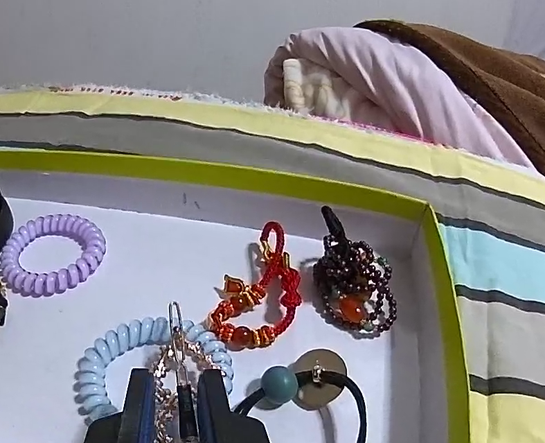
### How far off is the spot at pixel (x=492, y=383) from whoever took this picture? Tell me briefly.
154 mm from the camera.

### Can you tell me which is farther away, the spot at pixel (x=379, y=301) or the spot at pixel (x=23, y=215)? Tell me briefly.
Looks like the spot at pixel (x=23, y=215).

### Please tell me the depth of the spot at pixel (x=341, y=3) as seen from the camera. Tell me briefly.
That's 1184 mm.

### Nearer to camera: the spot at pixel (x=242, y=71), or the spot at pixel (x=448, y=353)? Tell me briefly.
The closer one is the spot at pixel (x=448, y=353).

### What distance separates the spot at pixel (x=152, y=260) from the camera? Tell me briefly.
About 190 mm from the camera.

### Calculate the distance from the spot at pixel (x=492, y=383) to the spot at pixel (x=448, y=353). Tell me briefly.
It's about 40 mm.

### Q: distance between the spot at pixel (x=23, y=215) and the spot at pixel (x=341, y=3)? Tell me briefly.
1237 mm

